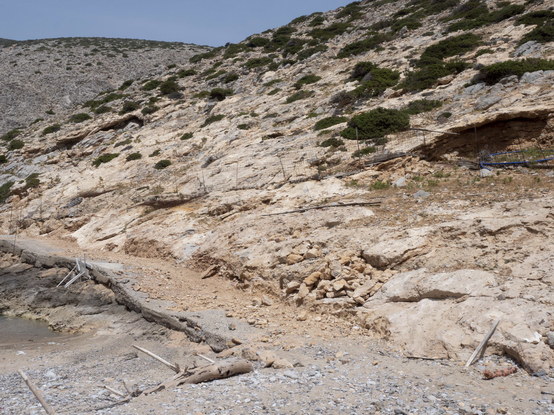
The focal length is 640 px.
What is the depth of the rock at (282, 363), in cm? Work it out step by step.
Endpoints: (272, 365), (292, 364)
Real span ~ 22.3 cm
Span in the image = sqrt((292 - 272)**2 + (365 - 364)**2) = 20 px
Depth = focal length * real span / span in the image = 640 * 22.3 / 20 = 713.6 cm
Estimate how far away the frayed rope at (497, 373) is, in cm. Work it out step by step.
Endpoints: (482, 374), (517, 370)
Real span ~ 36.0 cm
Span in the image = sqrt((517 - 482)**2 + (374 - 370)**2) = 35 px
Depth = focal length * real span / span in the image = 640 * 36.0 / 35 = 658.3 cm
